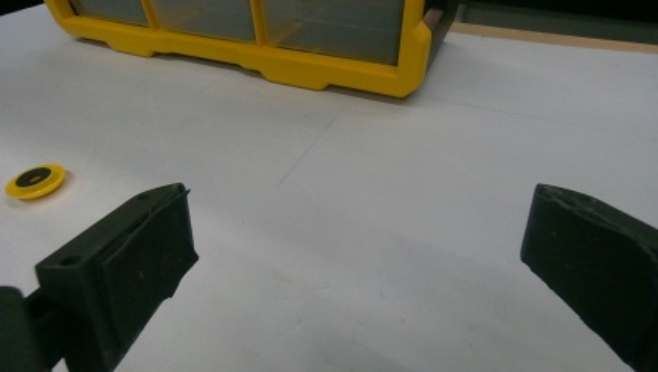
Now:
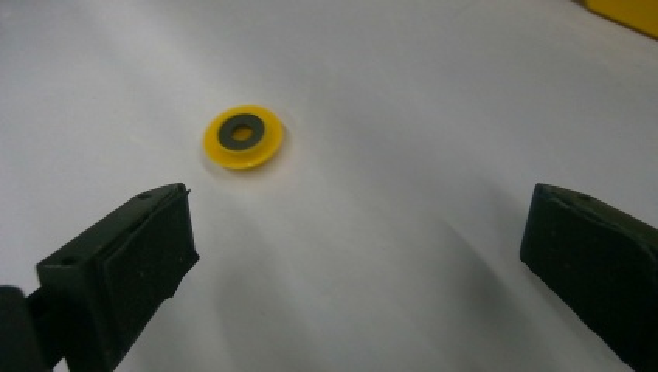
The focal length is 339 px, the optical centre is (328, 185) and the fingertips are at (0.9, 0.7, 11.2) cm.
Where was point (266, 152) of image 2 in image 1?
[50, 183]
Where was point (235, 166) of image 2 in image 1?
[26, 196]
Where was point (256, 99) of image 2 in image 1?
[51, 160]
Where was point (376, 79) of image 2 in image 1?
[137, 137]
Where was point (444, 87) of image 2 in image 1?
[182, 132]
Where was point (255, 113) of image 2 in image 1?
[47, 167]
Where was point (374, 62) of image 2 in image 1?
[138, 129]
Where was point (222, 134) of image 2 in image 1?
[19, 180]
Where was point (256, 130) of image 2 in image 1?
[45, 174]
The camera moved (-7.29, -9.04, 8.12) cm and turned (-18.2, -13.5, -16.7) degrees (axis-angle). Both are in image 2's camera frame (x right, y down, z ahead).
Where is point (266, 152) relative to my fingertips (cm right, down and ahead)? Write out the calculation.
In image 1: (50, 183)
Lens distortion: small
Corrected for the turn = (50, 183) rotated by (18.2, 13.5, 16.7) degrees = (173, 15)
Parallax in y = 15 - 152 = -137 px
Pixels from centre = 15 - 185 = -170 px
Depth = (focal length * move down - pixels from centre * move ahead) / parallax = (339 * (-9.04) - (-170) * 8.12) / (-137) = (-3064.56 - (-1380.4)) / (-137) = -1684.16 / (-137) = 12.3 cm
Right of the camera = (x - centre x) * depth / focal length = (266 - 328) * 12.3 / 339 = -2.2 cm
Down from the camera = (y - centre y) * depth / focal length = (152 - 185) * 12.3 / 339 = -1.2 cm
From the fingertips = (right, down, depth) - fingertips = (-2.2, -1.2, 12.3) - (0.9, 0.7, 11.2) = (-3.1, -1.9, 1.1) cm
Between the fingers? no
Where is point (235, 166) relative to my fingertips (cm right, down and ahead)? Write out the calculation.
In image 1: (26, 196)
Lens distortion: small
Corrected for the turn = (26, 196) rotated by (18.2, 13.5, 16.7) degrees = (153, 23)
Parallax in y = 23 - 166 = -143 px
Pixels from centre = 23 - 185 = -162 px
Depth = (focal length * move down - pixels from centre * move ahead) / parallax = (339 * (-9.04) - (-162) * 8.12) / (-143) = (-3064.56 - (-1315.44)) / (-143) = -1749.12 / (-143) = 12.2 cm
Right of the camera = (x - centre x) * depth / focal length = (235 - 328) * 12.2 / 339 = -3.3 cm
Down from the camera = (y - centre y) * depth / focal length = (166 - 185) * 12.2 / 339 = -0.7 cm
From the fingertips = (right, down, depth) - fingertips = (-3.3, -0.7, 12.2) - (0.9, 0.7, 11.2) = (-4.2, -1.4, 1.0) cm
Between the fingers? maybe
